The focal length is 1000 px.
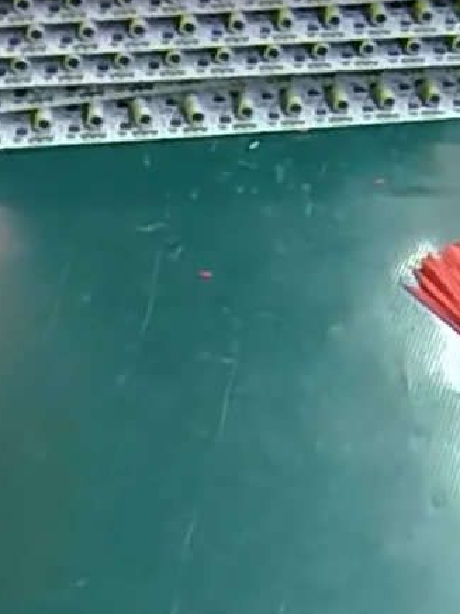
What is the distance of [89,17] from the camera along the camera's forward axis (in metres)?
0.445

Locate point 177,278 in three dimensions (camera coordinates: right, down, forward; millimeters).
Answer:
(-20, -12, 386)

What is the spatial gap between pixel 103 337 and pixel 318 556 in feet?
0.369

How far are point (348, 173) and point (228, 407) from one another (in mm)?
137

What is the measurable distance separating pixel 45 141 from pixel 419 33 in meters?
0.178

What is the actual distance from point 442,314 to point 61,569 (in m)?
0.162

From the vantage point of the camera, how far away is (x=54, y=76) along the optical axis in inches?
17.46

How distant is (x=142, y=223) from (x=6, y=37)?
0.112m

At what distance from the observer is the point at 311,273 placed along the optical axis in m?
0.394

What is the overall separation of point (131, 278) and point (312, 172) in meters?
0.097

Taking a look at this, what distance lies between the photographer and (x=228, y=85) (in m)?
0.457

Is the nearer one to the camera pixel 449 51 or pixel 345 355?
pixel 345 355

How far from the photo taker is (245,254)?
399 mm

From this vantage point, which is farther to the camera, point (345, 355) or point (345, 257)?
point (345, 257)

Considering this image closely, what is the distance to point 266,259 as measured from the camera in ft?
1.303

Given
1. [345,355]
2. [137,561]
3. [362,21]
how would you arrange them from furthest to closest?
[362,21]
[345,355]
[137,561]

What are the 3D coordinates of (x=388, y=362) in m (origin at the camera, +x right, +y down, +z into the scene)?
(0.057, 0.020, 0.360)

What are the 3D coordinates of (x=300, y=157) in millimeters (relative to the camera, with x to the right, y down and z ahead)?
(31, -66, 437)

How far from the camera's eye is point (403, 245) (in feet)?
1.322

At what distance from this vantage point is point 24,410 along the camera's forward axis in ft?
1.127

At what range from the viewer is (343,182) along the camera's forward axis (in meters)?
0.428

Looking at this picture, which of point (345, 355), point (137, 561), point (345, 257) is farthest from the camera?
point (345, 257)
